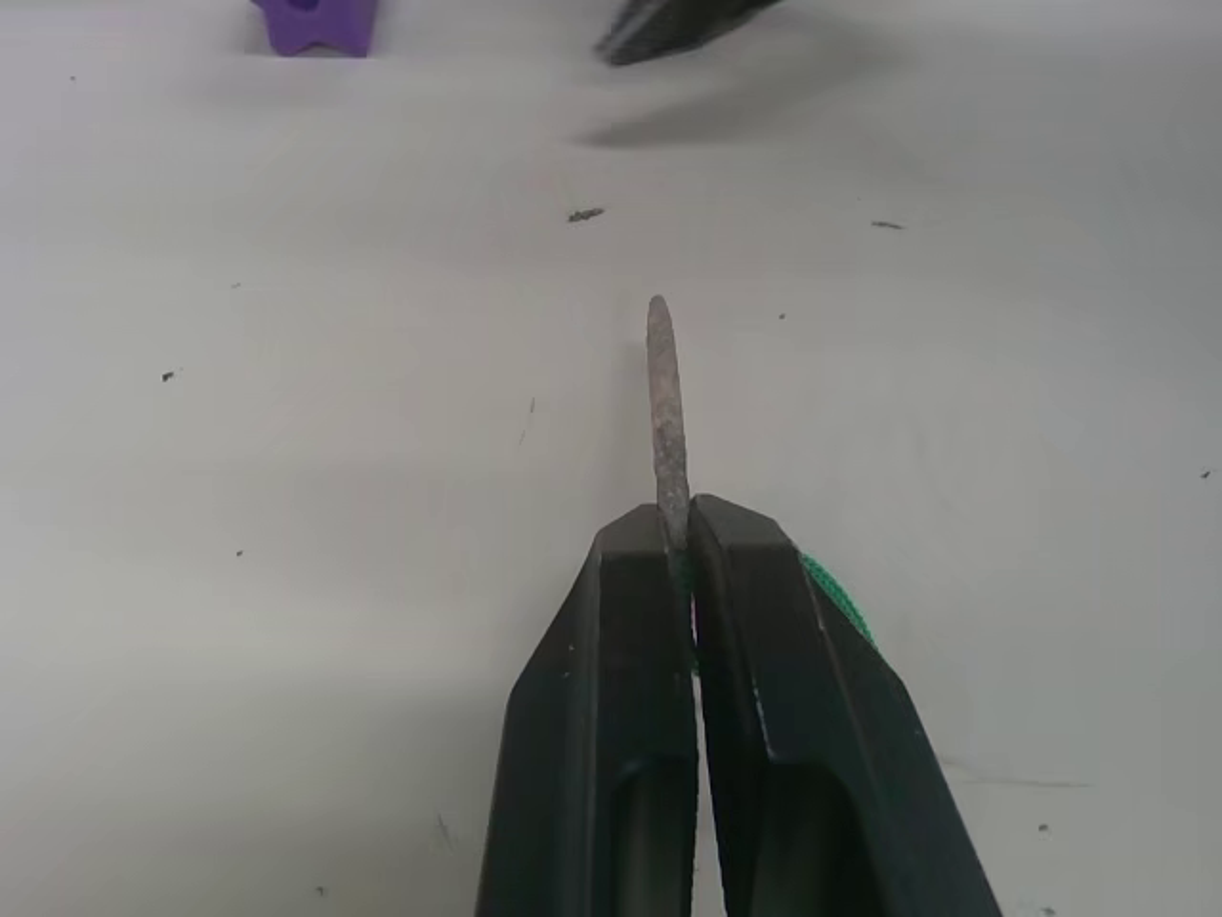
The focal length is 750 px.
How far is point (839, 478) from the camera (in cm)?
12.0
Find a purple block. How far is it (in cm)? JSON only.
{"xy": [340, 29], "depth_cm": 18.1}
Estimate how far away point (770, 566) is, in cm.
7.4
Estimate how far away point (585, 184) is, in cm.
15.8
